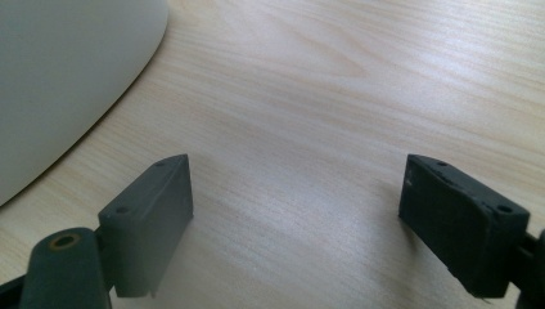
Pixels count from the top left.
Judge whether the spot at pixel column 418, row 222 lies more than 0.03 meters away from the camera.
Yes.

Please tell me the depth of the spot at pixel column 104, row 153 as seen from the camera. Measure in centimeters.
12.5 centimeters or so.

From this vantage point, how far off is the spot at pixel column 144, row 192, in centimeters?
Roughly 7.1 centimeters.

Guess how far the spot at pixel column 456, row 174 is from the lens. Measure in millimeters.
76 millimeters or so.

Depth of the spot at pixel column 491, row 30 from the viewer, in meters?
Approximately 0.157 meters.

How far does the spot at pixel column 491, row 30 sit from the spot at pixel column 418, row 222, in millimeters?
It comes to 141 millimeters.

